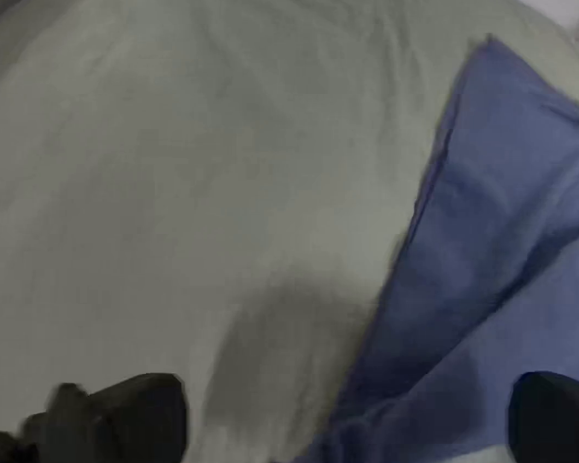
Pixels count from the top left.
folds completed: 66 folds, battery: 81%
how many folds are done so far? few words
66 folds completed
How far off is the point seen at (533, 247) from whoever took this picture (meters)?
0.157 meters
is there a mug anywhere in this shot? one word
No
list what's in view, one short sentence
A bluish-purple cloth on a pale grey-green fabric surface, with dark gripper fingers at the bottom edge.
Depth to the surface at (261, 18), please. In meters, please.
0.237 meters
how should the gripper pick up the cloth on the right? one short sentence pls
Pinch a single edge or corner gently and lift slowly so it doesn't bunch up.
